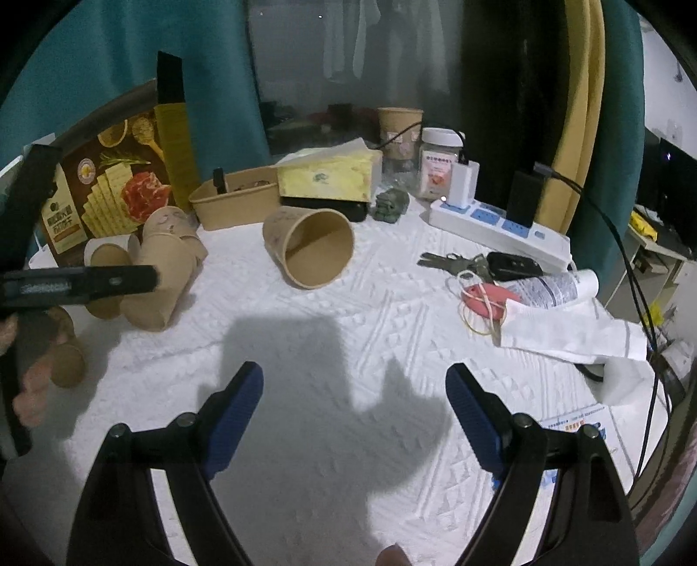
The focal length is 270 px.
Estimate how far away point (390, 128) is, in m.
0.348
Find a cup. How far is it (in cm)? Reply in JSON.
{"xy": [310, 244], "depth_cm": 27.1}
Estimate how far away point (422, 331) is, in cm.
20.5
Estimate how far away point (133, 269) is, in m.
0.130
